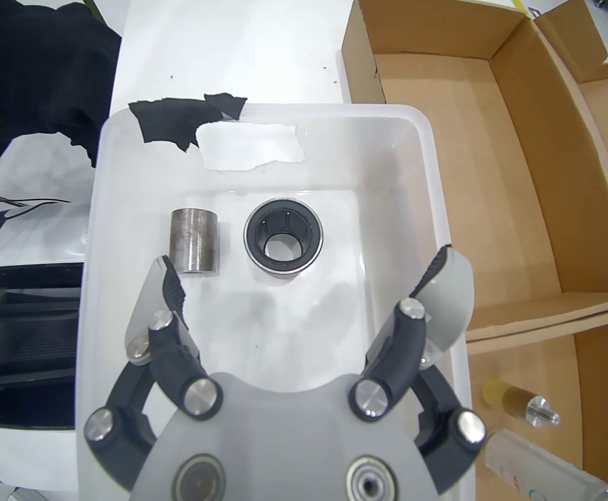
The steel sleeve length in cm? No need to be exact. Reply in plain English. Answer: About 5 cm, I think.
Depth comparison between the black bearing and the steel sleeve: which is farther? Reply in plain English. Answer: The black bearing, I'd say.
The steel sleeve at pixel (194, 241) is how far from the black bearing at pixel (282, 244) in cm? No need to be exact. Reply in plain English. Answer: approx 8 cm
